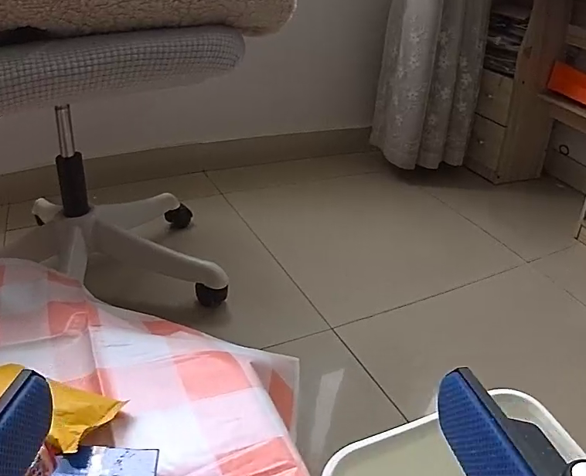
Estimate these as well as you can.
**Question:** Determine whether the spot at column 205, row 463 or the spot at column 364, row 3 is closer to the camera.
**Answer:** The spot at column 205, row 463

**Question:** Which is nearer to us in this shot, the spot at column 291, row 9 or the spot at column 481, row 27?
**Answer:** The spot at column 291, row 9

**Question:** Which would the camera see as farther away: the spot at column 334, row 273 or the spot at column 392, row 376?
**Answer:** The spot at column 334, row 273

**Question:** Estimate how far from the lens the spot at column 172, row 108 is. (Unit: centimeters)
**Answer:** 130.4 cm

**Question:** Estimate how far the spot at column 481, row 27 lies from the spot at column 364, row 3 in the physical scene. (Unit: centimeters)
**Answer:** 38.3 cm

